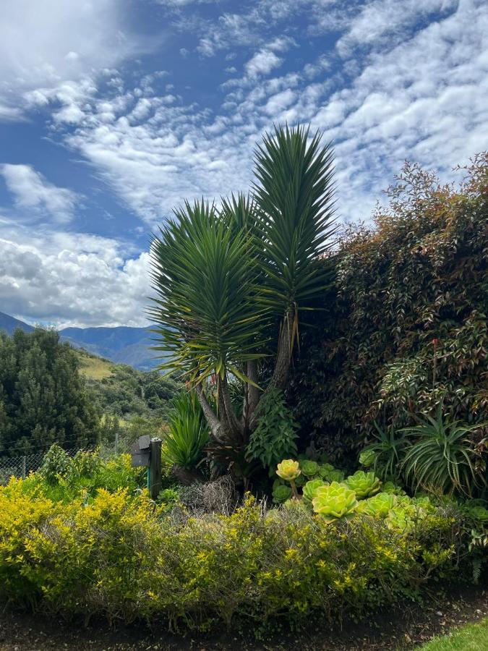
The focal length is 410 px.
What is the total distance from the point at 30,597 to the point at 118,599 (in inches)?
33.5

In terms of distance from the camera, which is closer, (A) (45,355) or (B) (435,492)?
(B) (435,492)

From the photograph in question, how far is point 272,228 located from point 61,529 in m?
4.07

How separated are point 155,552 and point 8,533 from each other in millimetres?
1205

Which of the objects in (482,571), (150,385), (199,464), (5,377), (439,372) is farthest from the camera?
(150,385)

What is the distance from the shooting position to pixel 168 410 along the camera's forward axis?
7316mm

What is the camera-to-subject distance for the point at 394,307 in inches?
193

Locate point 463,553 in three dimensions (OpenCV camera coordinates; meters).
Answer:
(1.84, 1.91, 3.41)

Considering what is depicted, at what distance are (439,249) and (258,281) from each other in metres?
2.36

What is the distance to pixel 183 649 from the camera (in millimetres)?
2717

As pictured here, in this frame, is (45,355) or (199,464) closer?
(199,464)

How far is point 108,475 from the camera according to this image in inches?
242

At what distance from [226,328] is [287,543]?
2780 millimetres

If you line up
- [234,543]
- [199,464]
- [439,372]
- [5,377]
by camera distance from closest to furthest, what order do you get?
1. [234,543]
2. [439,372]
3. [199,464]
4. [5,377]

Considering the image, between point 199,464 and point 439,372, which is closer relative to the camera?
point 439,372

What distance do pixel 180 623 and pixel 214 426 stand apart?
2937mm

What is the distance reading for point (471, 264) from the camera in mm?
4328

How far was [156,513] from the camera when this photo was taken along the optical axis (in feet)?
11.1

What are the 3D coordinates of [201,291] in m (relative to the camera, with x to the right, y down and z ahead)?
(-0.54, -0.42, 5.11)

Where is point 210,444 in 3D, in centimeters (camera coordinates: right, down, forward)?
(-46, 166, 567)

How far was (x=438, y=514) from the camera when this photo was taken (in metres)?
3.39

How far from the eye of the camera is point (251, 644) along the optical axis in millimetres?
2762

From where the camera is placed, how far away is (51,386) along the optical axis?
1273cm
